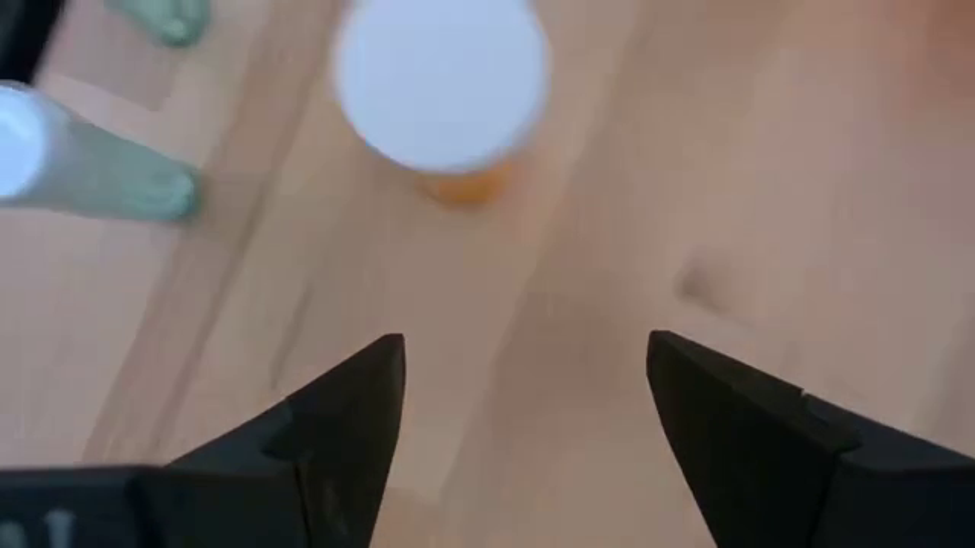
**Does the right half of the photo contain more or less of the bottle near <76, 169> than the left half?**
less

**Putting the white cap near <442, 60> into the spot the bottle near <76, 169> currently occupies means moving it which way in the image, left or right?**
left

